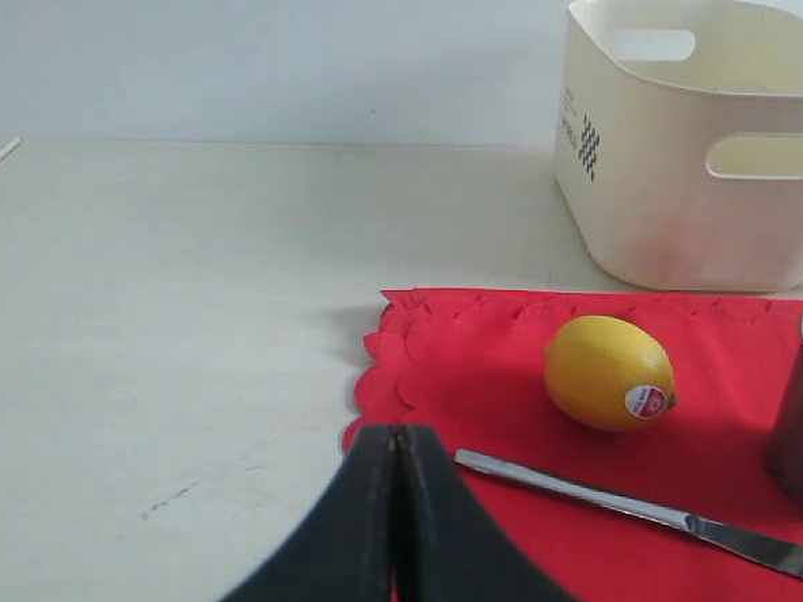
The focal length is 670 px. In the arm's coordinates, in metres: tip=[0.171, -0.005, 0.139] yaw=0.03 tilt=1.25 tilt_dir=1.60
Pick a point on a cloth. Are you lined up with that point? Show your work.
Cloth: pixel (465, 366)
Where the gripper would land if it went straight down: below the image
Gap right in the image ~ 0.040 m
Gap up in the image ~ 0.209 m
Image right, in the arm's axes = (cos(yaw), sin(yaw)) = (cos(0.03), sin(0.03)) = (1.000, 0.030)
Image up, in the arm's axes = (-sin(yaw), cos(yaw)) = (-0.030, 1.000)
Move = gap right * image right + gap up * image up = 0.040 * (1.000, 0.030) + 0.209 * (-0.030, 1.000) = (0.034, 0.210) m
Target = tip + move = (0.171, -0.005) + (0.034, 0.210) = (0.205, 0.205) m
Distance to move = sqrt(0.034**2 + 0.210**2) = 0.213 m
Lined up (within 0.02 m)? 0.213 >= 0.02, so no
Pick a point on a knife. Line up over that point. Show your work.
Knife: pixel (642, 509)
Where the gripper would land if it went straight down: below the image
Gap right in the image ~ 0.111 m
Gap up in the image ~ 0.106 m
Image right, in the arm's axes = (cos(yaw), sin(yaw)) = (cos(0.03), sin(0.03)) = (1.000, 0.030)
Image up, in the arm's axes = (-sin(yaw), cos(yaw)) = (-0.030, 1.000)
Move = gap right * image right + gap up * image up = 0.111 * (1.000, 0.030) + 0.106 * (-0.030, 1.000) = (0.108, 0.109) m
Target = tip + move = (0.171, -0.005) + (0.108, 0.109) = (0.279, 0.104) m
Distance to move = sqrt(0.108**2 + 0.109**2) = 0.153 m
Lined up before the move (within 0.02 m)? 0.153 >= 0.02, so no
